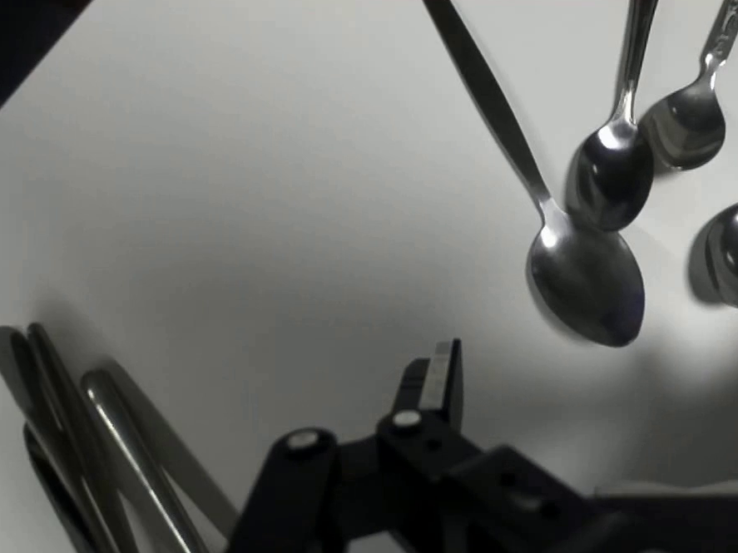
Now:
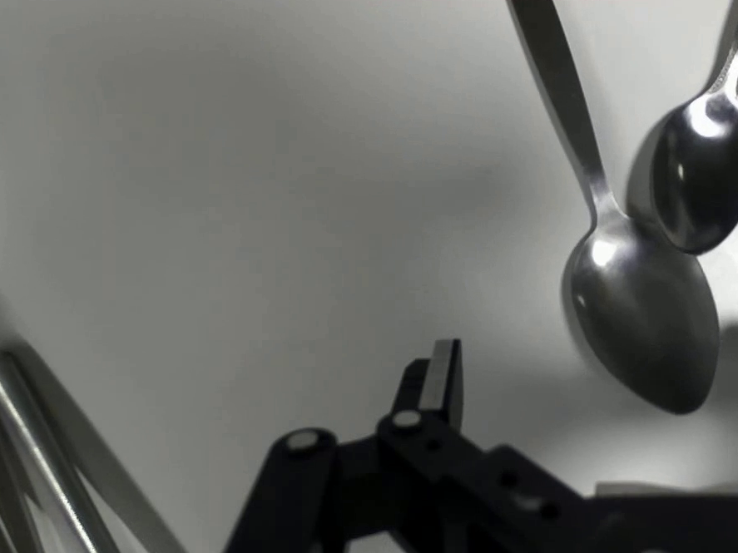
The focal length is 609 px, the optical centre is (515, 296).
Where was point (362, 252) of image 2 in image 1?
[372, 267]
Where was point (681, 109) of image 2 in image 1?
[593, 134]
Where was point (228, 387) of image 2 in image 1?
[276, 384]
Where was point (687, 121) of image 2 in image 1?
[598, 141]
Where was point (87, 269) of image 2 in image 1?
[164, 305]
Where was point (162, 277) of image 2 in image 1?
[222, 304]
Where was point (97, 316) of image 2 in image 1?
[173, 341]
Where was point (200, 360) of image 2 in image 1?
[254, 365]
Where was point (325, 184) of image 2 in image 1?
[341, 220]
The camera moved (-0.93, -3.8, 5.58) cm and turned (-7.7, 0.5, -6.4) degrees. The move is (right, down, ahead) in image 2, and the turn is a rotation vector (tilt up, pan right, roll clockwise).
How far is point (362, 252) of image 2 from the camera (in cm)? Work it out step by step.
Same point in image 1: (372, 267)
Lens distortion: small
Corrected for the turn = (372, 267) rotated by (7.7, -0.5, 6.4) degrees = (373, 167)
Shift in y = 167 − 252 = -85 px
Pixels from centre = 167 − 296 = -129 px
Depth = (focal length × move down − pixels from centre × move ahead) ÷ shift = (609 × (-3.8) − (-129) × 5.58) ÷ (-85) = (-2314.2 − (-719.82)) ÷ (-85) = -1594.38 ÷ (-85) = 18.8 cm
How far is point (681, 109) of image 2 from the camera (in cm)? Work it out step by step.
Same point in image 1: (593, 134)
Lens distortion: small
Corrected for the turn = (593, 134) rotated by (7.7, -0.5, 6.4) degrees = (614, 53)
Shift in x = 614 − 681 = -67 px
Pixels from centre = 614 − 515 = 99 px
Depth = (focal length × move right − pixels from centre × move ahead) ÷ shift = (609 × (-0.93) − 99 × 5.58) ÷ (-67) = (-566.37 − 552.42) ÷ (-67) = -1118.79 ÷ (-67) = 16.7 cm
